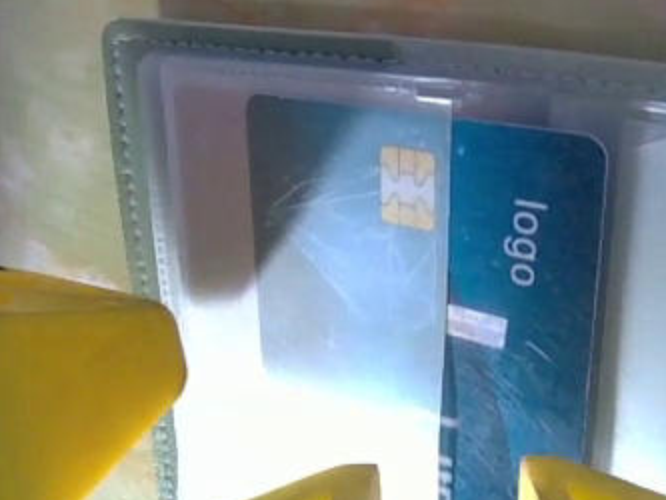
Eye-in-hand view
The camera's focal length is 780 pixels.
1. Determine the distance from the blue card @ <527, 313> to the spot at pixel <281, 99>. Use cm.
Straight line: 4.6 cm.
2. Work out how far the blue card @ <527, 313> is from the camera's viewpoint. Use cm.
Depth: 10.0 cm.
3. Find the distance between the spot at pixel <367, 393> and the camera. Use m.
Depth: 0.121 m.
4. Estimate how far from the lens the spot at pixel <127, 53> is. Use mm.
It's about 137 mm away.
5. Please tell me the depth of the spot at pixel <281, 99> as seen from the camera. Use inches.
Close to 4.5 in.
